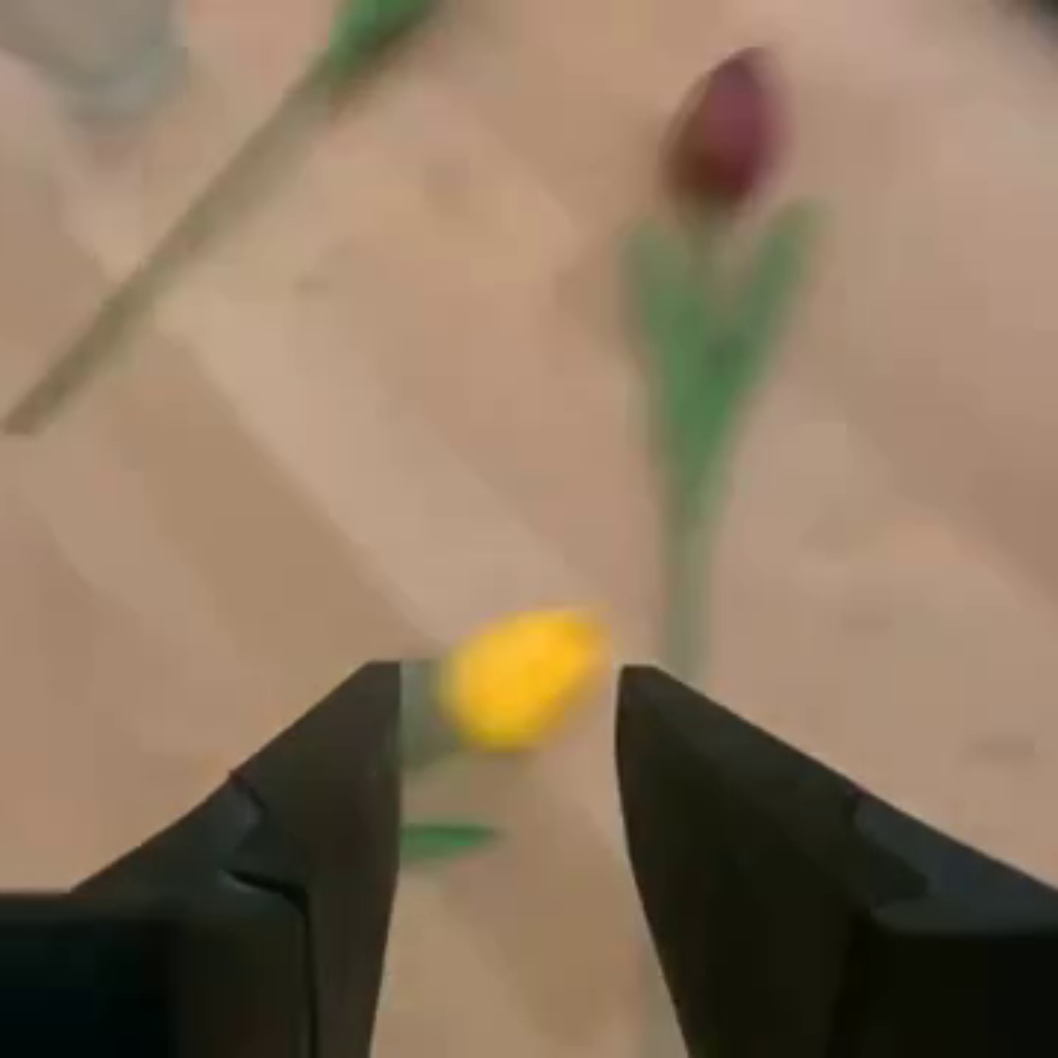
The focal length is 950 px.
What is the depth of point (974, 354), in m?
0.299
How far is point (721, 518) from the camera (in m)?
0.298
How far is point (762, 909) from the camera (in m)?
0.070
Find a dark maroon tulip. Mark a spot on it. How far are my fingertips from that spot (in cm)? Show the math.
Where the fingertips would meet: at (518, 695), depth ≈ 10.9 cm
Dark maroon tulip: at (727, 133), depth ≈ 30.6 cm
Ahead = object depth − fingertip depth = 30.6 − 10.9 = 19.7 cm
Right of the fingertips ≈ 8.7 cm
Down from the fingertips ≈ -14.8 cm
Distance = √(ahead² + right² + down²) = √(19.7² + 8.7² + (-14.8)²) = 26.1 cm
